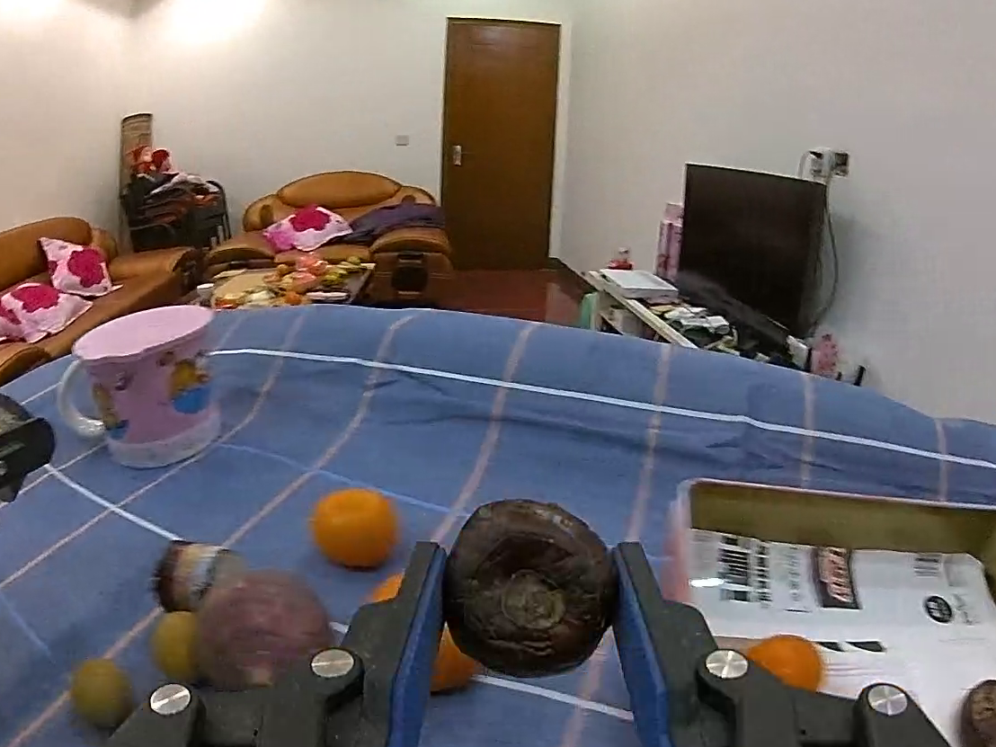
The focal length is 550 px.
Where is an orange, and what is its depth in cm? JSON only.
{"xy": [353, 527], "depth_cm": 23.1}
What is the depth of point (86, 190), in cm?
287.5
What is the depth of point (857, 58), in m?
1.131
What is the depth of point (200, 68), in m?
3.157
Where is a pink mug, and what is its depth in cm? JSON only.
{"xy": [149, 389], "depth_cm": 27.9}
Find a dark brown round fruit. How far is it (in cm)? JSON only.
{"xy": [531, 589], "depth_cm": 10.4}
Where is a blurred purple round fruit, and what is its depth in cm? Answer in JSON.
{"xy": [260, 627], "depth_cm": 15.1}
